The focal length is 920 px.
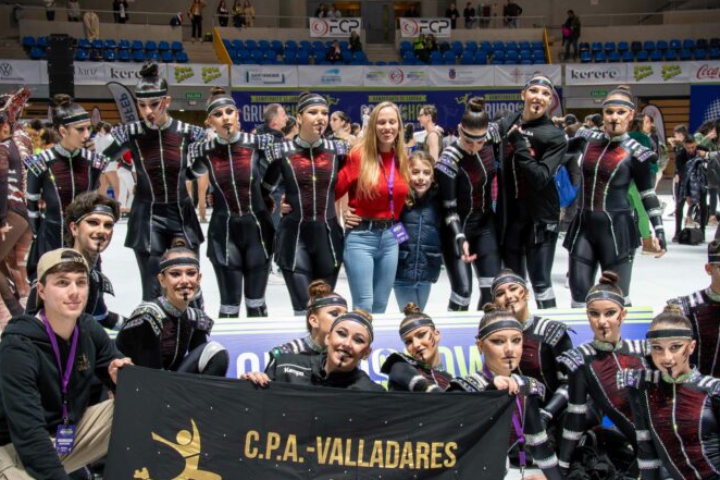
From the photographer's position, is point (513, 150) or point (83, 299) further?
point (513, 150)

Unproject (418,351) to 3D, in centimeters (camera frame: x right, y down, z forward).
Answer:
(29, 55, 453)

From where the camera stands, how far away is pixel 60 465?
3.59m

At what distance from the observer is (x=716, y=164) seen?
483 inches

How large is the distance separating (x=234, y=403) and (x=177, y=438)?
0.88 ft

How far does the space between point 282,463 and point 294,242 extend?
2680 mm

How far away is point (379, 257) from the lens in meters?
6.35

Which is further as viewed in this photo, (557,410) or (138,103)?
(138,103)

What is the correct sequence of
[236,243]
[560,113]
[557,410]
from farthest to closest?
[560,113], [236,243], [557,410]

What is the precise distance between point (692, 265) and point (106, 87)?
745 inches

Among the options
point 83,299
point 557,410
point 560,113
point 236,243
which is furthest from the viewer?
point 560,113

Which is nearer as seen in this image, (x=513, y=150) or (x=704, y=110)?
(x=513, y=150)

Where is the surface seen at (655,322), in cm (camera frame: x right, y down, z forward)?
(129, 36, 403)

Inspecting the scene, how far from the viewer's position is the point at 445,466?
12.3 feet

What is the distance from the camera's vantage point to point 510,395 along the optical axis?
384 cm

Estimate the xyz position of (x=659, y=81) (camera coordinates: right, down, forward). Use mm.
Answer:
(8673, -4596, 26687)

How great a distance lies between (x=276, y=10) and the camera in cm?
3100

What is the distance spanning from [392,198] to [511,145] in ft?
3.01

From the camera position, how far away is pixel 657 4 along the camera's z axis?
105 ft

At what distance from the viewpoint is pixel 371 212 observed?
20.5 ft

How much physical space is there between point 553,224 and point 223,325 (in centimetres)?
250

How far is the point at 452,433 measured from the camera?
3.79 metres

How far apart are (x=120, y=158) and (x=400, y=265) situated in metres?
2.17
